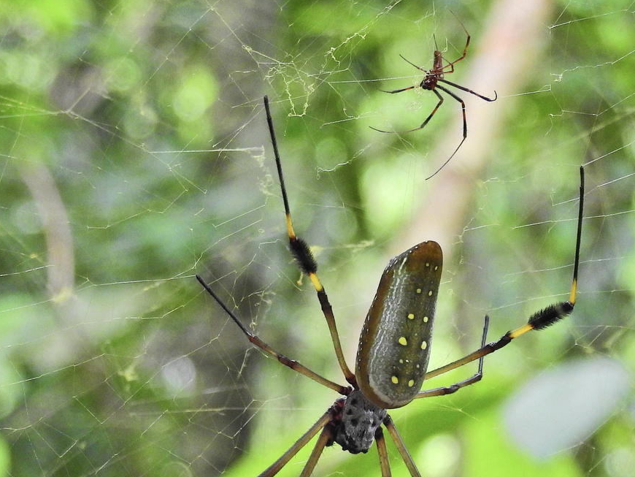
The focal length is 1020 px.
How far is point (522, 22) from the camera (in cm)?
15.6
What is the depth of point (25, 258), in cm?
19.2
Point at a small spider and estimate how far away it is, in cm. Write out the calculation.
Location: (433, 86)
Opposite edges: (428, 177), (463, 26)
Apparent size = sqrt((463 - 428)^2 + (177 - 26)^2) = 155 px
Real size ≈ 2.6 cm
Depth = focal length * real size / apparent size = 1020 * 2.6 / 155 = 17.1 cm
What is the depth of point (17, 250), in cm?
19.5
